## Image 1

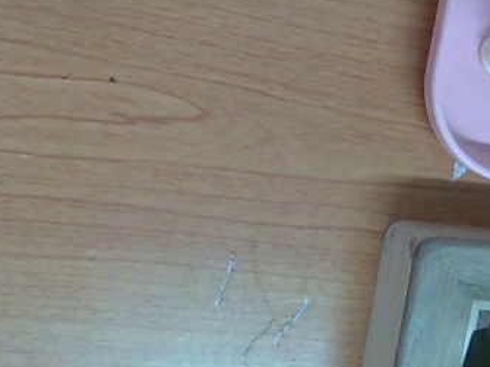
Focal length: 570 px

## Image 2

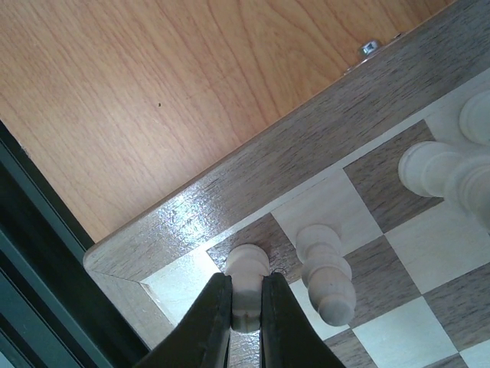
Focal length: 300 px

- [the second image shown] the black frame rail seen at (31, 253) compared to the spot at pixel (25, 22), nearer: the spot at pixel (25, 22)
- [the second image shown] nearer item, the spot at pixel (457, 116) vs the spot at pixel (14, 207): the spot at pixel (457, 116)
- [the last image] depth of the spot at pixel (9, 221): 16.4 cm
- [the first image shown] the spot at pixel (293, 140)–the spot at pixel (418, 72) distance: 5.2 cm
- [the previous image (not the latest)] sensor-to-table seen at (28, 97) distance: 17.7 cm
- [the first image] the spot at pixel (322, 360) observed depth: 21.8 cm
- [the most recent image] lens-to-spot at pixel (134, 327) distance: 13.3 cm
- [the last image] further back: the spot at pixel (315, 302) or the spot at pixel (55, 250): the spot at pixel (55, 250)
